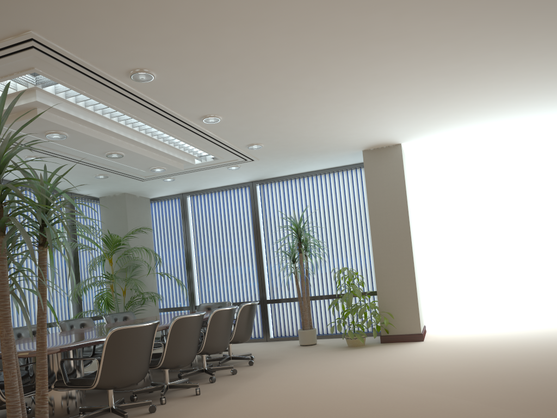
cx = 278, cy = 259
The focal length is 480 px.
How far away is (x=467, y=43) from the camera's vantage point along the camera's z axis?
425 cm

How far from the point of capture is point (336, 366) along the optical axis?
19.3 feet

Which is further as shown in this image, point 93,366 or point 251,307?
point 93,366

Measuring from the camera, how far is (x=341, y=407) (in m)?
4.03

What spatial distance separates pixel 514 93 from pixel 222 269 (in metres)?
5.86

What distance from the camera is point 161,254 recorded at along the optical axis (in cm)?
987

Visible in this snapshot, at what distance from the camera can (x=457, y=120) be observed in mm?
6459

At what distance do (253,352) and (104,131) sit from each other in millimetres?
4101

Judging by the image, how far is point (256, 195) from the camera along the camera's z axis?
29.8 ft

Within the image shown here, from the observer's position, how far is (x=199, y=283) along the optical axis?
31.4 ft

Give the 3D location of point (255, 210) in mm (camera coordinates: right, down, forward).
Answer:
(-428, -941, 9089)

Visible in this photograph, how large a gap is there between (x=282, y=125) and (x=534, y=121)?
3.75 metres

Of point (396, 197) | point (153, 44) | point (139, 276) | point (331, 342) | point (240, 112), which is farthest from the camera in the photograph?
point (139, 276)

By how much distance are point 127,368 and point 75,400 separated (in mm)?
936

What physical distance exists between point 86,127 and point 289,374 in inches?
141

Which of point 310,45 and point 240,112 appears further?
point 240,112

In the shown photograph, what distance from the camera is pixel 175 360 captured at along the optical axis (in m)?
4.85

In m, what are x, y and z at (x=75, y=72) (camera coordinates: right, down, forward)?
(-1.72, -1.59, 4.06)

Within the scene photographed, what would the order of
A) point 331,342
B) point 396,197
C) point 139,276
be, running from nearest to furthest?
point 396,197
point 331,342
point 139,276

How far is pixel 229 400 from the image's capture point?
4.67 m

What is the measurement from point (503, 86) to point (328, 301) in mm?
4618

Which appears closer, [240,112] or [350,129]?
[240,112]

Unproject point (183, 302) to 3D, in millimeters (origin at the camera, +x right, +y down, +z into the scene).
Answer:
(-1926, 864, 9678)
